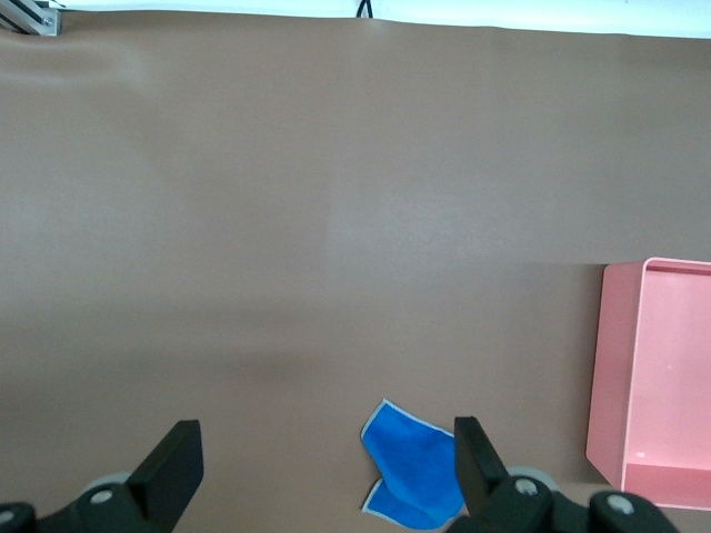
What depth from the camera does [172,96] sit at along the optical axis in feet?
2.091

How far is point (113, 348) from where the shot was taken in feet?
2.112

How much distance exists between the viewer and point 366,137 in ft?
2.106

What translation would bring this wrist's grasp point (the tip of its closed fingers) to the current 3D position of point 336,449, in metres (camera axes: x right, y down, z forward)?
(-0.023, 0.216, 0.488)

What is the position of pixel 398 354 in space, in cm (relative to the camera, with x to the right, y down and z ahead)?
(6.0, 13.1, 65.0)

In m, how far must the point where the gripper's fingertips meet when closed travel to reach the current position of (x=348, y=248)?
0.489

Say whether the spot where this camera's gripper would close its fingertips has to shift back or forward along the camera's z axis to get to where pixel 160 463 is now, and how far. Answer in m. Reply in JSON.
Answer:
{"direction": "back", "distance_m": 0.044}

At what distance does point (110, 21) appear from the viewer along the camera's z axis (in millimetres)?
635

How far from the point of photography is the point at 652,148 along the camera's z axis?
0.646m

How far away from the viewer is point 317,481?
25.69 inches

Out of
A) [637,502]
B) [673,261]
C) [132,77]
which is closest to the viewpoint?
[637,502]

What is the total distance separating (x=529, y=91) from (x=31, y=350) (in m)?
0.845

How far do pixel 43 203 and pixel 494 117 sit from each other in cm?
68.9

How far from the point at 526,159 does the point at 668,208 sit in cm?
23.1

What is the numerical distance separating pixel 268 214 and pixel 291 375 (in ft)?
0.802

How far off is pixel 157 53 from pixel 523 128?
0.560m

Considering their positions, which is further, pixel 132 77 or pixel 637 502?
pixel 132 77

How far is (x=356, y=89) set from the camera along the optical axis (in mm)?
640

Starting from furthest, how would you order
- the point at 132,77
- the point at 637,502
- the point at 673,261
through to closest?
the point at 132,77
the point at 673,261
the point at 637,502

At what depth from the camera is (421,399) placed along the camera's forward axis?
0.652 m

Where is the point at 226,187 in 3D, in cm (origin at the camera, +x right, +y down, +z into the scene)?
(-19.7, -12.1, 64.1)

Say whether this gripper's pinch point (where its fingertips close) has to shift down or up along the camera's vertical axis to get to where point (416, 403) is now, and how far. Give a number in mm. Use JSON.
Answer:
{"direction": "down", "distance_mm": 146}

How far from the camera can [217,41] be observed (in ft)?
2.088

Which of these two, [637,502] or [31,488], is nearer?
[637,502]

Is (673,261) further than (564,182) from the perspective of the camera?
No

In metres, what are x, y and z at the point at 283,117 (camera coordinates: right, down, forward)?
(-0.111, -0.226, 0.640)
